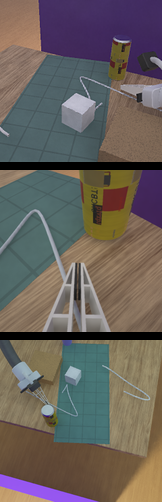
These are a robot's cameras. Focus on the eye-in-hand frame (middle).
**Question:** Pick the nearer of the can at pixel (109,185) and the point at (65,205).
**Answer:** The can at pixel (109,185)

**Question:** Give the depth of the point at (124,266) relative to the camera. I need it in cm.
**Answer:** 12.6 centimeters

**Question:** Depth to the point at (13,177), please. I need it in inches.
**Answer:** 11.5 inches

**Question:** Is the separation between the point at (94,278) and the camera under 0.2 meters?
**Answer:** Yes

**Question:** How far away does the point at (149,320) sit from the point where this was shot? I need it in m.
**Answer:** 0.098 meters

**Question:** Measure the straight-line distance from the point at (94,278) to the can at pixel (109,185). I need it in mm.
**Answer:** 82 millimeters

